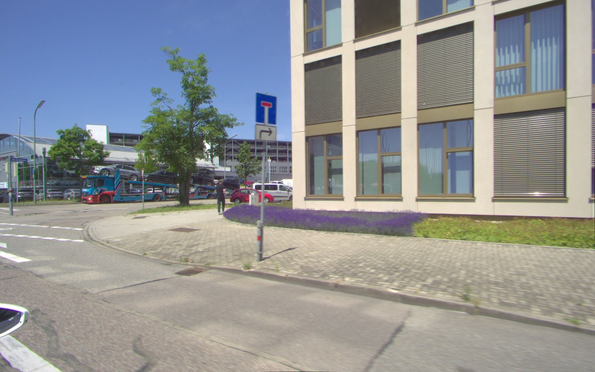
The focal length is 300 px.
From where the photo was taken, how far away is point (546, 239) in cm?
761

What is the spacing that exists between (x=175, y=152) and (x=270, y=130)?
1698 cm

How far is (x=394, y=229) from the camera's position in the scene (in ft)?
30.0

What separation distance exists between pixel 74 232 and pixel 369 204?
1228 centimetres

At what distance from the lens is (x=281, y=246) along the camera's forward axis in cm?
841

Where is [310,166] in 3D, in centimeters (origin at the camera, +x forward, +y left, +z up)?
(1615, -69, 131)

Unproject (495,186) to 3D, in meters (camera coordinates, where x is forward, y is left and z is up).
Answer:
(11.36, -7.39, 0.18)

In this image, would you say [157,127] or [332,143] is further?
[157,127]

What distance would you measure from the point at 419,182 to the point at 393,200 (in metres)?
1.28

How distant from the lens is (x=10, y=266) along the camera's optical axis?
651 cm

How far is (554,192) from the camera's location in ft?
34.6

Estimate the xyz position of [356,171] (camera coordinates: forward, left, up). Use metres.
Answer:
(14.09, -2.70, 0.88)

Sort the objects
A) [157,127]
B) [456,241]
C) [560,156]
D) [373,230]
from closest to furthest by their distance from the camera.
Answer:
[456,241] < [373,230] < [560,156] < [157,127]

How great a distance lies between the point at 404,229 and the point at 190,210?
52.5ft

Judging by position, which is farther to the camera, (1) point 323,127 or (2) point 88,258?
(1) point 323,127

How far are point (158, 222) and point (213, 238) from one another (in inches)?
229

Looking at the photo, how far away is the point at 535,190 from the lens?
35.5 feet

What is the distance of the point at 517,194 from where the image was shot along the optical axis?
11060 mm

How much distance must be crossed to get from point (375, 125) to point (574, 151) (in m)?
6.90

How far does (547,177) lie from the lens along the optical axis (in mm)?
10636

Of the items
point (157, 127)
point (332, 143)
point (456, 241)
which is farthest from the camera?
point (157, 127)

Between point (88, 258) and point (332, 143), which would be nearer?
point (88, 258)

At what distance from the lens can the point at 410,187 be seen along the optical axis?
12.8 meters
